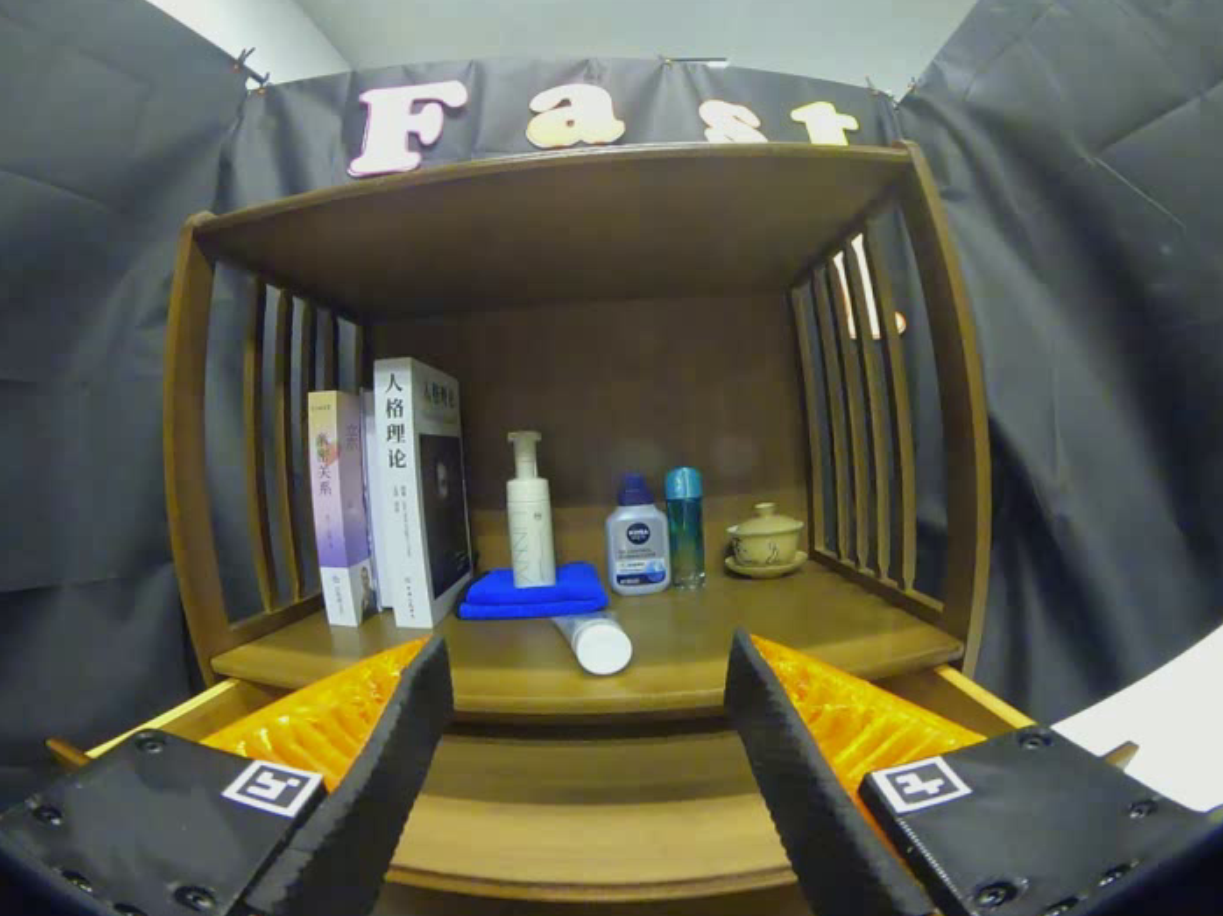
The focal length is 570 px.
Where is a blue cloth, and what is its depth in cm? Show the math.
Location: (572, 594)
Endpoints: (463, 599), (601, 586)
Size in pixels = √((601 − 463)² + (599 − 586)²) = 139 px
True size ≈ 12.3 cm
Distance from the camera = focal length × true size ÷ size in pixels = 570 × 12.3 ÷ 139 = 50.4 cm
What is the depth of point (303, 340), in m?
0.514
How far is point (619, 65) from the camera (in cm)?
131.1
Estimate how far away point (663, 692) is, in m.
0.303
